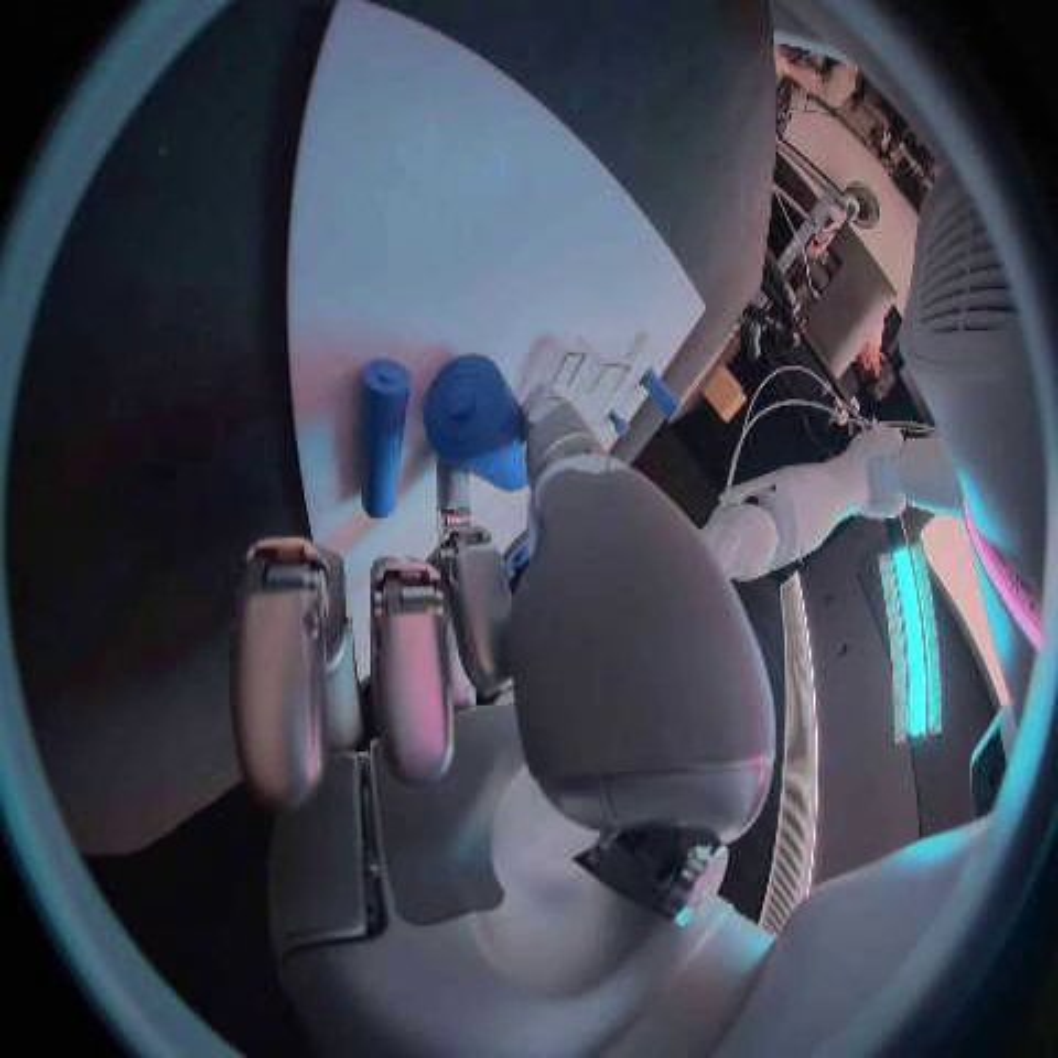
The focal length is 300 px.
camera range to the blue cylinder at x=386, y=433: 8 cm
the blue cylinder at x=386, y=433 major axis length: 5 cm
